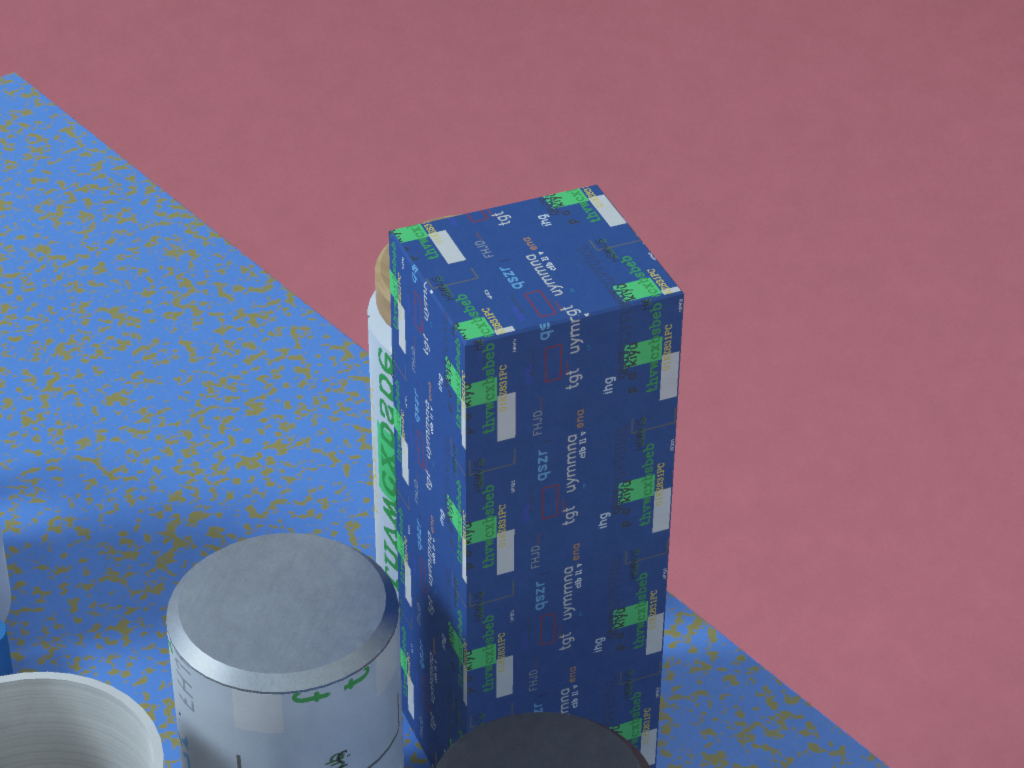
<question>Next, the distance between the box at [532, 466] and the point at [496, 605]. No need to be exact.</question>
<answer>Approximately 0.06 metres.</answer>
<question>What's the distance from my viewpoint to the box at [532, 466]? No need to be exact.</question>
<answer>Approximately 0.78 metres.</answer>
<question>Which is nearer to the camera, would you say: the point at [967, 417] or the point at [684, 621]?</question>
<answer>The point at [684, 621].</answer>
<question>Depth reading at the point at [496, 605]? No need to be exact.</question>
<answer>Approximately 0.81 metres.</answer>
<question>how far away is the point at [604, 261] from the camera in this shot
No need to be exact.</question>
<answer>Approximately 0.78 metres.</answer>
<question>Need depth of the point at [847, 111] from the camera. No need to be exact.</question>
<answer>Approximately 2.91 metres.</answer>
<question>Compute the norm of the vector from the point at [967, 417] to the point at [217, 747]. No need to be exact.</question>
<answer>Approximately 1.74 metres.</answer>
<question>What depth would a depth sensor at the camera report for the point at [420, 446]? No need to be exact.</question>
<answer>Approximately 0.81 metres.</answer>
